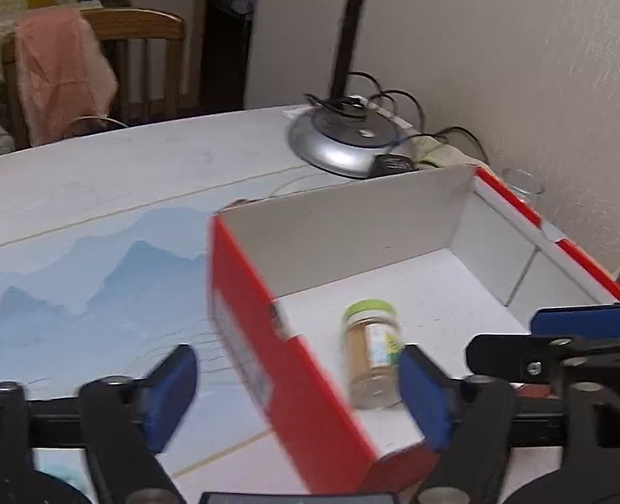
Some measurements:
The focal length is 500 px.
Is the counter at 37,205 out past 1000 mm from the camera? No.
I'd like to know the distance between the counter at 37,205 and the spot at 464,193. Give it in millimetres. 457
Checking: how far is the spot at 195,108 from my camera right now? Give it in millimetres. 2325
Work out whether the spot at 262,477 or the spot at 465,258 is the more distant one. spot at 465,258
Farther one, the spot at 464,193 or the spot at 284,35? spot at 284,35
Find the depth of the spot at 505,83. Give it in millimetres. 689
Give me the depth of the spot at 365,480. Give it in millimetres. 240
